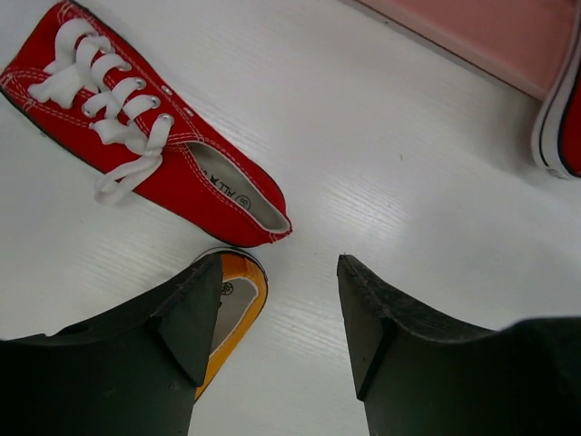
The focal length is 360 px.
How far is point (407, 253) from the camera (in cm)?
32.5
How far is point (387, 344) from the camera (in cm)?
7.6
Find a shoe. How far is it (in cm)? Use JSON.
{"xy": [75, 79], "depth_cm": 21.8}
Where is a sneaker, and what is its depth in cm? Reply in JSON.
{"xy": [245, 285], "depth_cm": 24.0}
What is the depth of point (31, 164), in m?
0.262
